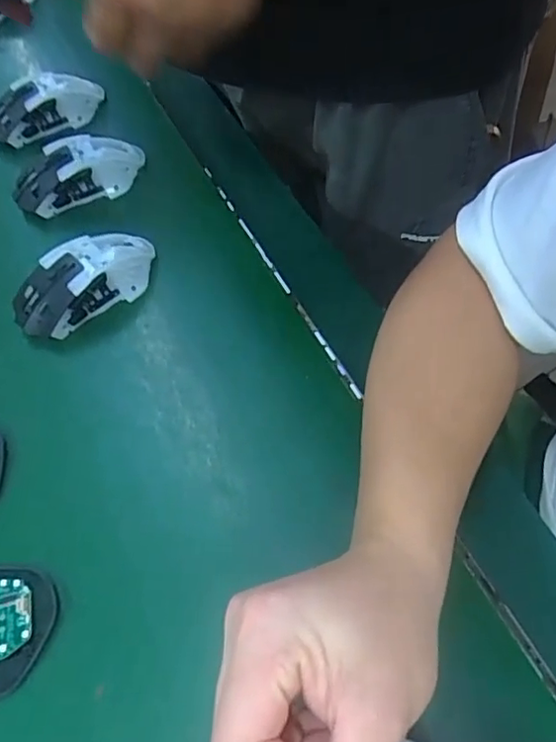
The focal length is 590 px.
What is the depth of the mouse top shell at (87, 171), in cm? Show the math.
Endpoints: (13, 194), (144, 152)
Actual size ≈ 12.4 cm
Size in the image = sqrt((144 - 13)^2 + (194 - 152)^2) = 138 px
Depth = focal length * actual size / size in the image = 590 * 12.4 / 138 = 53.0 cm
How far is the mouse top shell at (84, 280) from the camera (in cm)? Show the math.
Endpoints: (15, 321), (154, 246)
Actual size ≈ 12.3 cm
Size in the image = sqrt((154 - 15)^2 + (321 - 246)^2) = 158 px
Depth = focal length * actual size / size in the image = 590 * 12.3 / 158 = 45.9 cm
